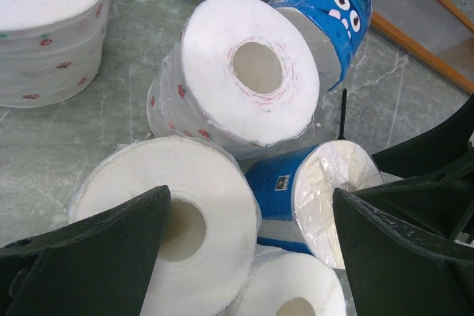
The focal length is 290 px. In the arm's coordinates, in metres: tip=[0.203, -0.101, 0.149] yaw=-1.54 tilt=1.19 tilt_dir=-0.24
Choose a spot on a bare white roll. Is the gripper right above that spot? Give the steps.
Bare white roll: at (42, 33)
Where the gripper would land: (218, 197)
Error right in the image ≈ -0.101 m
Error up in the image ≈ 0.074 m
Image right, in the arm's axes = (cos(yaw), sin(yaw)) = (cos(-1.54), sin(-1.54)) = (0.031, -1.000)
Image up, in the arm's axes = (-sin(yaw), cos(yaw)) = (1.000, 0.031)
Move = error right × image right + error up × image up = -0.101 × (0.031, -1.000) + 0.074 × (1.000, 0.031) = (0.071, 0.103) m
New position = tip + move = (0.203, -0.101) + (0.071, 0.103) = (0.274, 0.002) m
Length of the move = √(0.071² + 0.103²) = 0.125 m
Lined up (within 0.02 m)? 0.125 ≥ 0.02, so no
